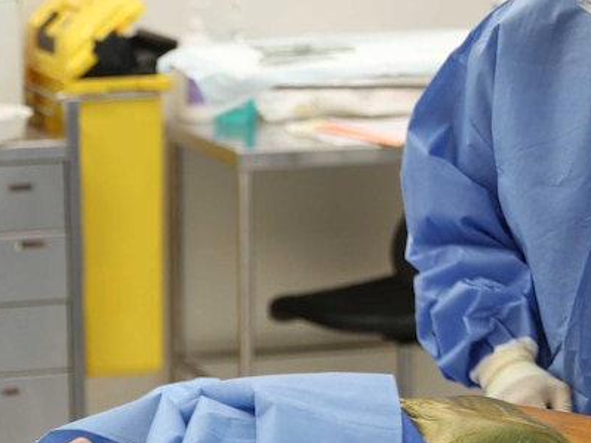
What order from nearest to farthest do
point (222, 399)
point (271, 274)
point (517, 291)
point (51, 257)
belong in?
point (222, 399) → point (517, 291) → point (51, 257) → point (271, 274)

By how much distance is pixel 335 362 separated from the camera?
392 cm

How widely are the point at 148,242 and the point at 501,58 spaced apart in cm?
156

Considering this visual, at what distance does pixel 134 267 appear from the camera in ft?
10.9

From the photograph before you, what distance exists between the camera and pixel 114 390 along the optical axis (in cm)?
375

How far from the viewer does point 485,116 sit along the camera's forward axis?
1905 millimetres

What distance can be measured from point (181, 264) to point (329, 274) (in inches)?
14.7

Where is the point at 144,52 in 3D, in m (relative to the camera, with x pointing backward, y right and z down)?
(-3.29, -0.31, -0.35)

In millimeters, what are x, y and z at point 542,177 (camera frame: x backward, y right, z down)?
(-1815, 284, -51)

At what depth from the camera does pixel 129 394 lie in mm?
3764

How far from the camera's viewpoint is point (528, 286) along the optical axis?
1.85 m

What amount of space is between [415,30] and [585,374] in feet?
6.81

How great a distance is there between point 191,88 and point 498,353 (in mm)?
1769

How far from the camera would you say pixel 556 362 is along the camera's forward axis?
1.84 m

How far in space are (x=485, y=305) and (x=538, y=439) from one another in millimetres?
369

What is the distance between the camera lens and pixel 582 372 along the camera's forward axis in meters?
1.81

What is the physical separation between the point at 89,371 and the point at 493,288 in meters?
1.65

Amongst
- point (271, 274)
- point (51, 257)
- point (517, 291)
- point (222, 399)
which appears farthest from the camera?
point (271, 274)

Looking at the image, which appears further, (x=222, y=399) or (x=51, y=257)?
(x=51, y=257)

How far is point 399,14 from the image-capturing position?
3.78 meters

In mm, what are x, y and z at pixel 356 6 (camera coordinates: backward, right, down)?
(-3750, 143, -507)
